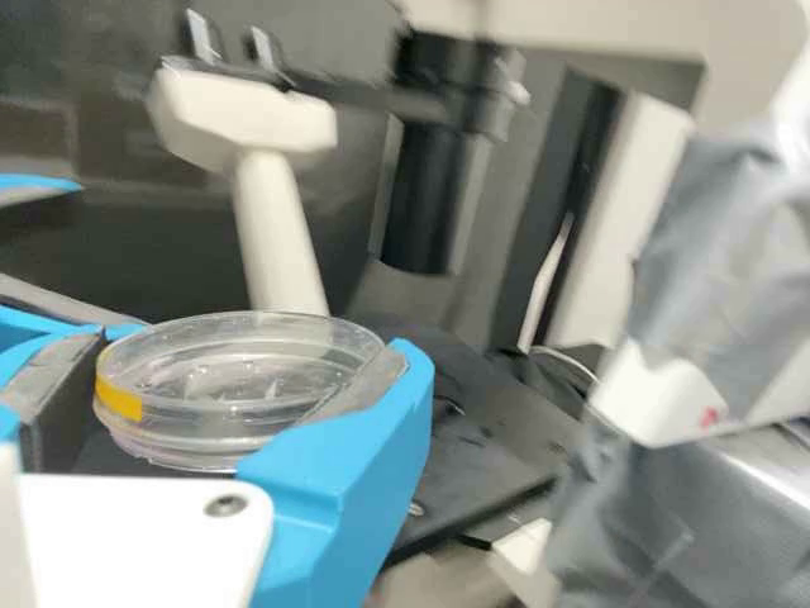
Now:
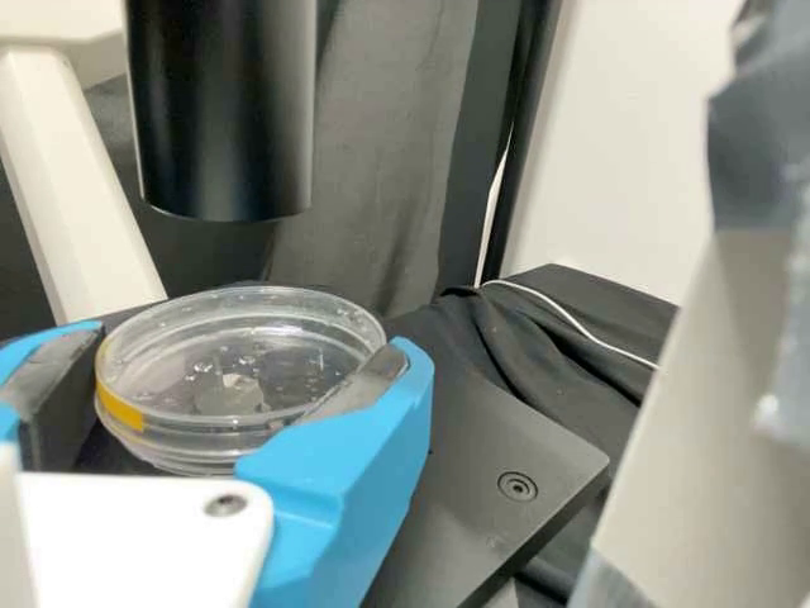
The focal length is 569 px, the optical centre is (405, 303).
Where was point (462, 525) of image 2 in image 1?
[516, 454]
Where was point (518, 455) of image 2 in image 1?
[551, 428]
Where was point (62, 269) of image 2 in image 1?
[276, 288]
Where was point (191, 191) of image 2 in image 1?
[404, 255]
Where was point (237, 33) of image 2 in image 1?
[442, 188]
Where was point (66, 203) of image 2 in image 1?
[282, 249]
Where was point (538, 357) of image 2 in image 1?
[571, 413]
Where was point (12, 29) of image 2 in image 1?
[261, 140]
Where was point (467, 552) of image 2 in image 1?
[518, 465]
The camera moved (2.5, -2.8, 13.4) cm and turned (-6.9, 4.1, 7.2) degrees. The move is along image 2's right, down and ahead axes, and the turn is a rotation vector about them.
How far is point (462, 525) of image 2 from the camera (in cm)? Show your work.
Match in image 1: (516, 454)
Lens distortion: small
Without the rotation = (516, 454) rotated by (6.9, -4.1, -7.2) degrees = (485, 369)
Parallax in y = 369 - 525 = -156 px
Pixels from centre = 369 - 303 = 66 px
Depth = (focal length · move down - pixels from centre · move ahead) / parallax = (569 · (-2.8) - 66 · 13.4) / (-156) = (-1593.2 - 884.4) / (-156) = -2477.6 / (-156) = 15.9 cm
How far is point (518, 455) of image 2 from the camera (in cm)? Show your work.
Match in image 1: (551, 428)
Lens distortion: small
Without the rotation = (551, 428) rotated by (6.9, -4.1, -7.2) degrees = (516, 340)
Parallax in y = 340 - 455 = -115 px
Pixels from centre = 340 - 303 = 37 px
Depth = (focal length · move down - pixels from centre · move ahead) / parallax = (569 · (-2.8) - 37 · 13.4) / (-115) = (-1593.2 - 495.8) / (-115) = -2089 / (-115) = 18.2 cm
